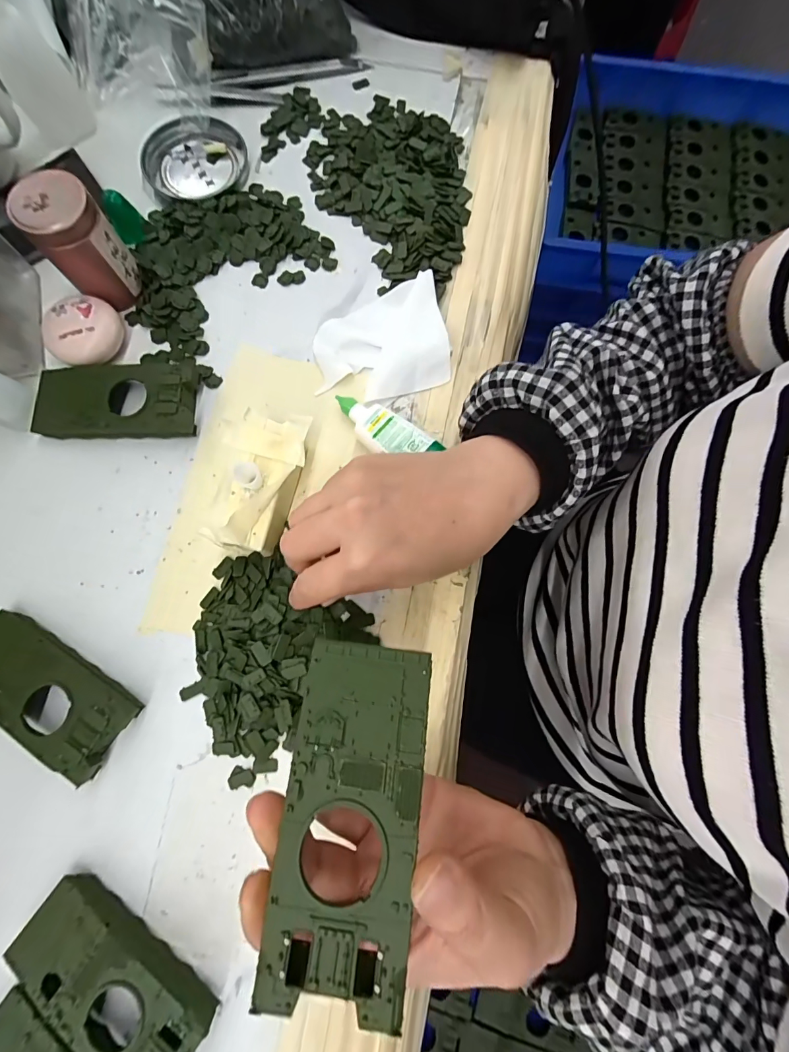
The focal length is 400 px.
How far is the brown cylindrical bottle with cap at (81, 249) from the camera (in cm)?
26.1
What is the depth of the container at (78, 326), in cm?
27.5
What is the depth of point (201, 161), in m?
0.31
